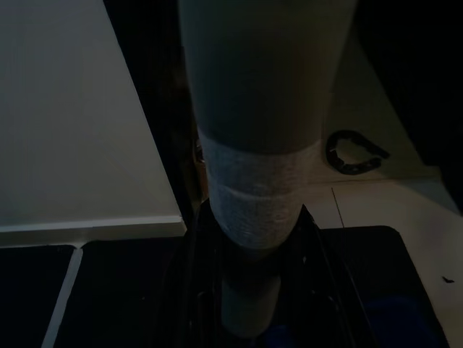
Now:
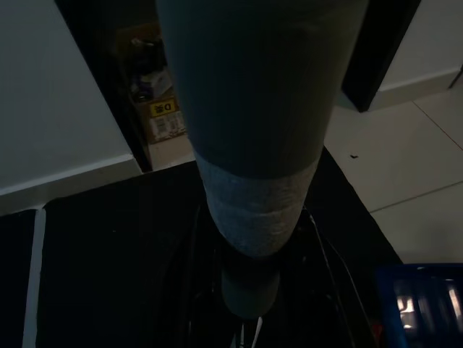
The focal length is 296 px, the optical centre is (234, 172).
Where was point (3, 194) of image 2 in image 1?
[47, 228]
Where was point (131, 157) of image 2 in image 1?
[180, 220]
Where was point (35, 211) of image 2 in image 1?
[73, 248]
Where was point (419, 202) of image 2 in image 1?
out of view
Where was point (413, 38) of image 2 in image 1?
out of view
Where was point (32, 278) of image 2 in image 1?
[51, 328]
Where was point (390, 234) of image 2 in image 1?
out of view
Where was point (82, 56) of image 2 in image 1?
[149, 128]
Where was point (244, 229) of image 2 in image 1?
on the gripper
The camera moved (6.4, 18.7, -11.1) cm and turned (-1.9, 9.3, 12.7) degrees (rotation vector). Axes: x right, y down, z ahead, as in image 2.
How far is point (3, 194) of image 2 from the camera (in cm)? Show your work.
Match in image 1: (47, 228)
Lens distortion: small
Without the rotation = (47, 228) rotated by (1.9, -9.3, -12.7) degrees = (-7, 274)
Disparity in y = 274 − 194 = 80 px
Pixels from centre = 274 − 172 = 102 px
Depth = (focal length × move down − pixels from centre × move ahead) / disparity = (296 × 18.7 − 102 × (-11.1)) / 80 = (5535.2 − (-1132.2)) / 80 = 6667.4 / 80 = 83.3 cm
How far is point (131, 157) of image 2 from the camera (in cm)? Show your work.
Match in image 1: (180, 220)
Lens distortion: small
Without the rotation = (180, 220) rotated by (1.9, -9.3, -12.7) degrees = (141, 228)
Disparity in y = 228 − 157 = 71 px
Pixels from centre = 228 − 172 = 56 px
Depth = (focal length × move down − pixels from centre × move ahead) / disparity = (296 × 18.7 − 56 × (-11.1)) / 71 = (5535.2 − (-621.6)) / 71 = 6156.8 / 71 = 86.7 cm
